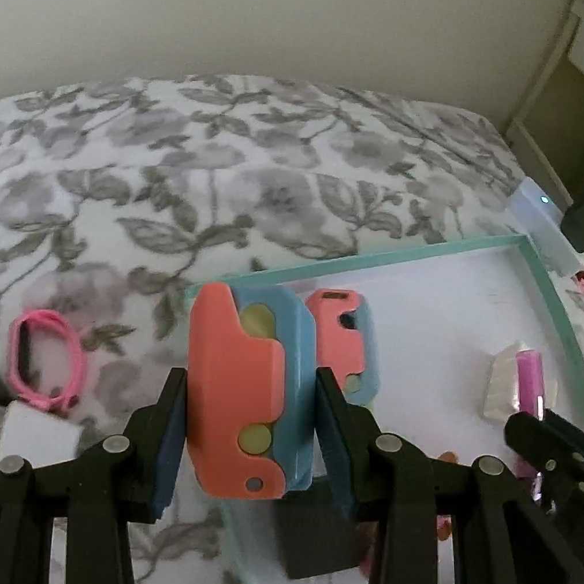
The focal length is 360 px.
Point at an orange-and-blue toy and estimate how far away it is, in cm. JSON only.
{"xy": [250, 383], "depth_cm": 10.1}
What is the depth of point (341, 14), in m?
0.325
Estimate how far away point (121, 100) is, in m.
0.324
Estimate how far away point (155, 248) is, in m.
0.238
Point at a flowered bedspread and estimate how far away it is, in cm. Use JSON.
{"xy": [83, 201], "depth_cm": 25.4}
